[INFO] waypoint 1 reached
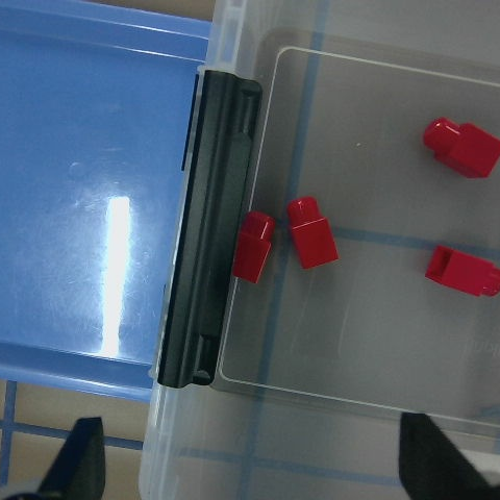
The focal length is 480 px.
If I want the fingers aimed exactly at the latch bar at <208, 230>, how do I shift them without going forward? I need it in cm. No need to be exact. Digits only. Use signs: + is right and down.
-1, -6
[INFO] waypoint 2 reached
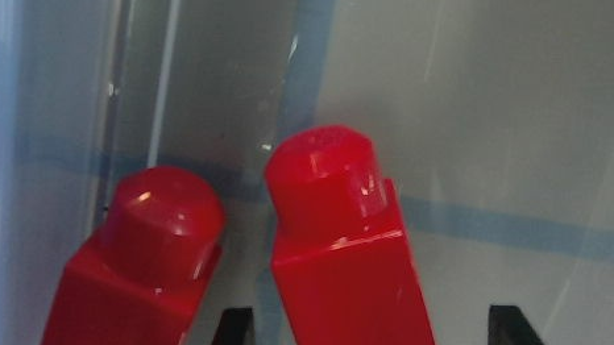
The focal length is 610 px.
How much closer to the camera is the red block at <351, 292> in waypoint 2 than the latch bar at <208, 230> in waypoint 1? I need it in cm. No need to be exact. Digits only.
13
